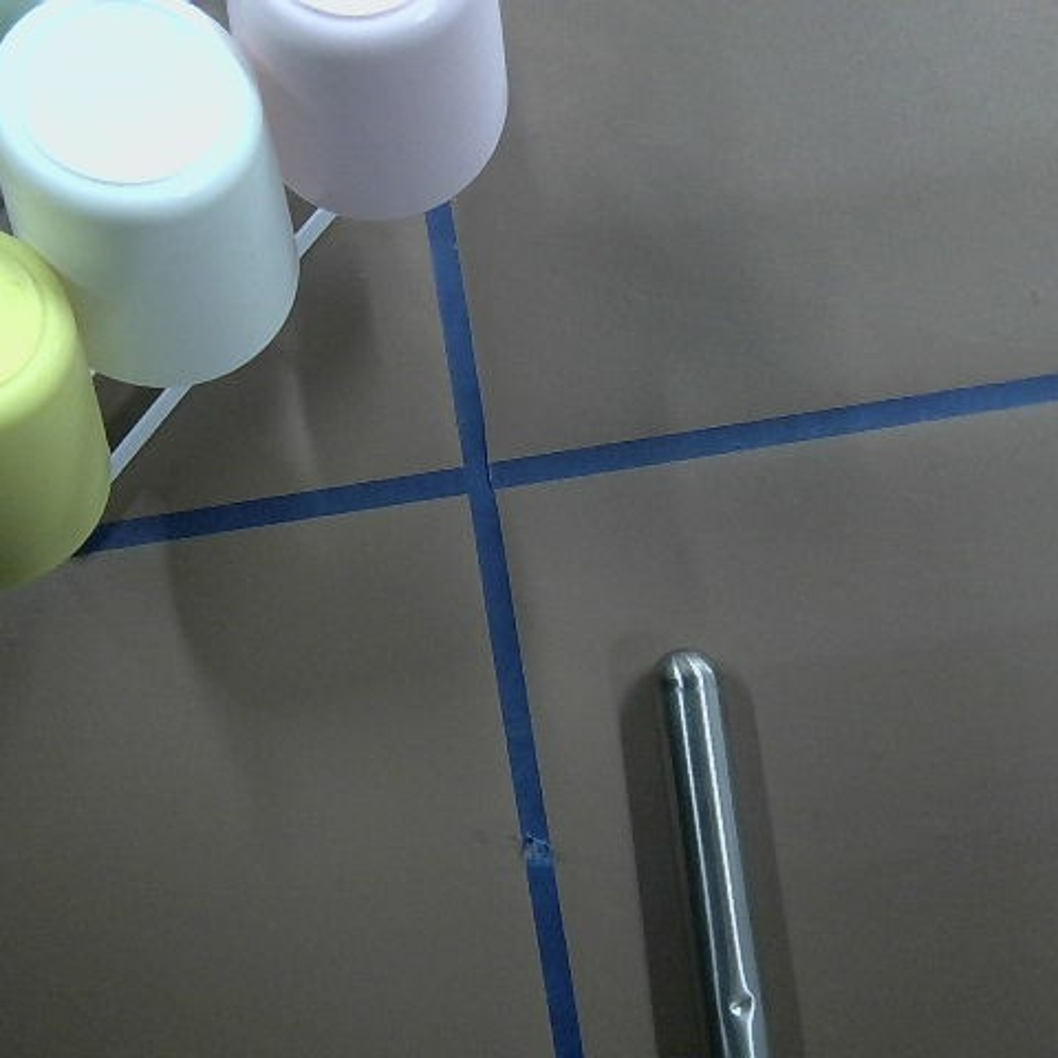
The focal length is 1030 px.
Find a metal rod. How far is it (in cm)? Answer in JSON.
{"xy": [702, 761], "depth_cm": 34.7}
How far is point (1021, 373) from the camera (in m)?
0.36
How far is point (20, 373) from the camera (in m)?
0.22
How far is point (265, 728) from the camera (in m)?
0.37
